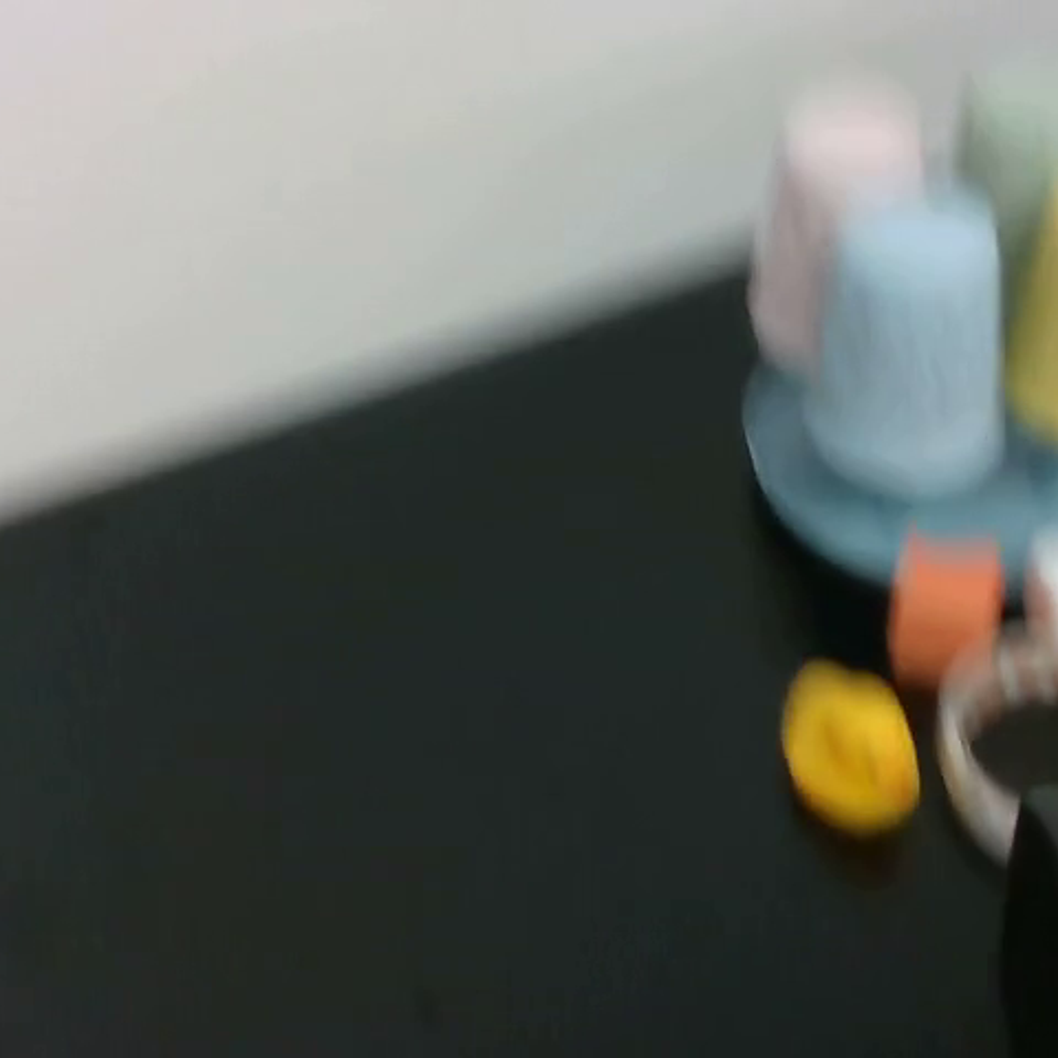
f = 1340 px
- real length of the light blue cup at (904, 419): 11.5 cm
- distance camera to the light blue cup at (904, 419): 51.8 cm
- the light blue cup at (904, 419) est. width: 6.7 cm
